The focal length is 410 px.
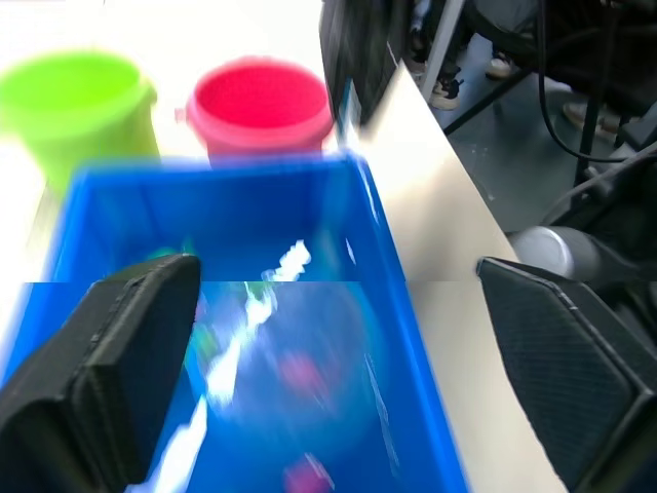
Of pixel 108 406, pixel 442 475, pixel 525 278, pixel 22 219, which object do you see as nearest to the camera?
pixel 108 406

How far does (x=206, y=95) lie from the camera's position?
0.296m

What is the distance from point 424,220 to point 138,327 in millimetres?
322

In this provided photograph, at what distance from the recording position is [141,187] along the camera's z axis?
243 mm

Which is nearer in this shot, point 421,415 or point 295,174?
point 421,415

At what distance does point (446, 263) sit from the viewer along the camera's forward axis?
0.334 m

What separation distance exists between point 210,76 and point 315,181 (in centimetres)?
12.1

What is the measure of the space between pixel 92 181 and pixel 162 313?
0.199 meters

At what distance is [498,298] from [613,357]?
0.110 ft

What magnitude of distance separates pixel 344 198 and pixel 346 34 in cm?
12.4

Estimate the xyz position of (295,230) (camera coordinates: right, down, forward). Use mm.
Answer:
(-22, -12, 292)

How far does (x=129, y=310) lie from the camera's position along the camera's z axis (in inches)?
2.53

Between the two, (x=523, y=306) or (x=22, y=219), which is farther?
(x=22, y=219)

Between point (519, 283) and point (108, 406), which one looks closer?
point (108, 406)

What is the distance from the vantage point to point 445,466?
15.9 cm

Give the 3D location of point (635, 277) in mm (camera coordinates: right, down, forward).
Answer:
(325, 31, 415)

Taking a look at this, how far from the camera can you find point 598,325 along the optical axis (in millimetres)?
64

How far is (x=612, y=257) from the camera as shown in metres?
0.411

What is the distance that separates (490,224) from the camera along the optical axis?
37.2 cm

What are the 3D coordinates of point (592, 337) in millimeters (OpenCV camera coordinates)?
(42, 14, 62)

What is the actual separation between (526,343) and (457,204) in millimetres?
318

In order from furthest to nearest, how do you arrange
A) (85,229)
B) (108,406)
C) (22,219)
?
(22,219) > (85,229) > (108,406)

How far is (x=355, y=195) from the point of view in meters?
0.259
